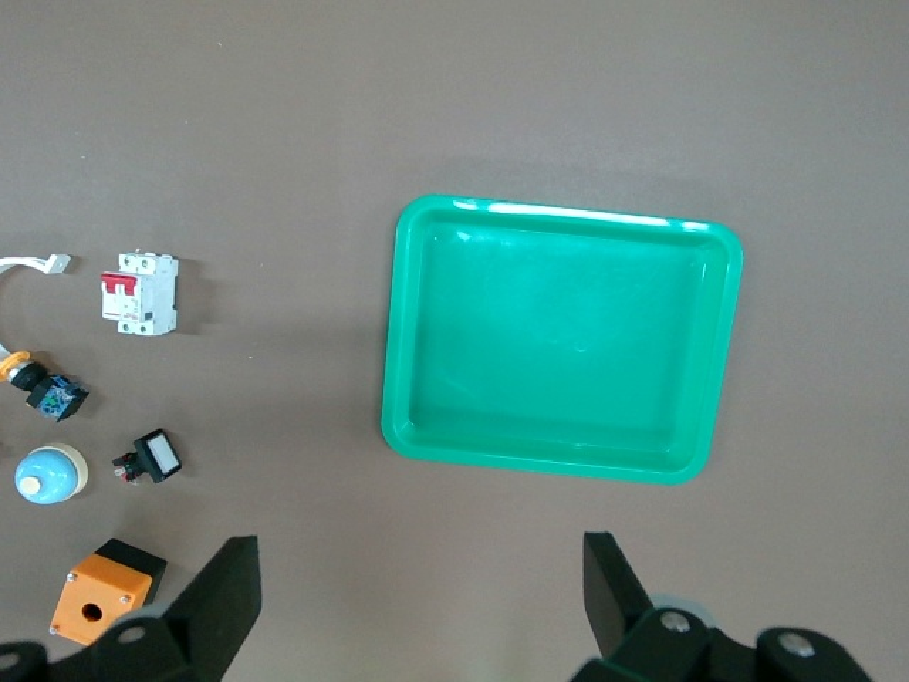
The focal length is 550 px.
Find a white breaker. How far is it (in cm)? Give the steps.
Location: (139, 291)
Endpoints: (139, 253), (139, 334)
Span in the image = 334 − 253 = 81 px
Real span ≈ 7.8 cm
Distance = focal length × real span / span in the image = 550 × 7.8 / 81 = 53.0 cm
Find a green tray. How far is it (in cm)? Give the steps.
Location: (560, 334)
Endpoints: (389, 323), (725, 356)
Span in the image = √((725 − 389)² + (356 − 323)²) = 338 px
Real span ≈ 33.1 cm
Distance = focal length × real span / span in the image = 550 × 33.1 / 338 = 53.9 cm
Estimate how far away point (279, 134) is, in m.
0.54
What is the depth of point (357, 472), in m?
0.59
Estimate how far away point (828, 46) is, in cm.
51.0
